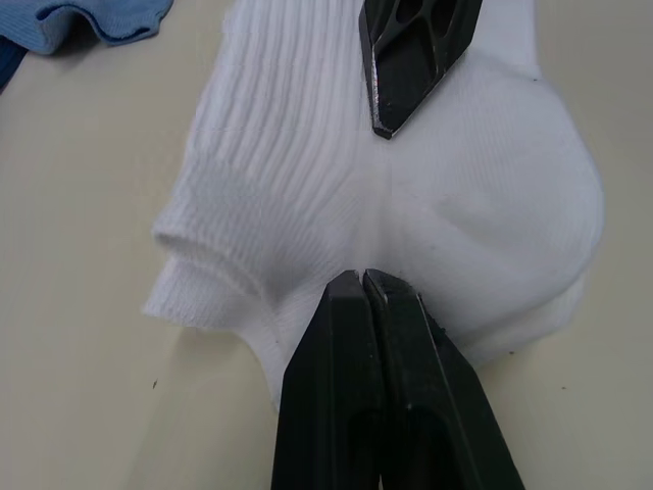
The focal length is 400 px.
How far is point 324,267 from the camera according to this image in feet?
0.313

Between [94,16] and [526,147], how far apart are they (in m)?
0.228

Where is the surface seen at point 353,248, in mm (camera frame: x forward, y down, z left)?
(97, 1, -7)

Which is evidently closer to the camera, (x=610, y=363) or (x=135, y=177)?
(x=610, y=363)

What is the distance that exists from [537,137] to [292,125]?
5.8 centimetres

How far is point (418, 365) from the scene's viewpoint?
61 mm

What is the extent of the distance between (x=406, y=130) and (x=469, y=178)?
0.074ft

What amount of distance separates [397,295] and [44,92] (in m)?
0.213

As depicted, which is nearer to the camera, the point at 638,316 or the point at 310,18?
the point at 638,316

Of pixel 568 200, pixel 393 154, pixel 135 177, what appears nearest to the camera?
pixel 568 200

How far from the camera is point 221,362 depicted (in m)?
0.101

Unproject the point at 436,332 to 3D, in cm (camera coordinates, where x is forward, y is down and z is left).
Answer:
(7.3, 1.6, -2.0)

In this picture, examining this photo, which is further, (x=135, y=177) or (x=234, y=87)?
(x=135, y=177)

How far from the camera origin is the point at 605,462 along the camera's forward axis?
7.9 cm

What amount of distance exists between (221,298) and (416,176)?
5.6 cm

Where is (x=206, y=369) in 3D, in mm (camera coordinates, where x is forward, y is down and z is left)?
(101, 31, 29)

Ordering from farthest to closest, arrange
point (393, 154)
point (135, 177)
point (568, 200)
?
point (135, 177) > point (393, 154) > point (568, 200)

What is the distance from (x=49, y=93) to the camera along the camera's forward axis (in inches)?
7.83

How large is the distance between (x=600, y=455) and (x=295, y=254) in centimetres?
7.5

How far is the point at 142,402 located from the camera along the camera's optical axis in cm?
10.3

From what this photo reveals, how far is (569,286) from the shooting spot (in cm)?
8.4

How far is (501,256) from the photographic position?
0.278 feet

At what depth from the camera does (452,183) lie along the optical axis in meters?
0.097
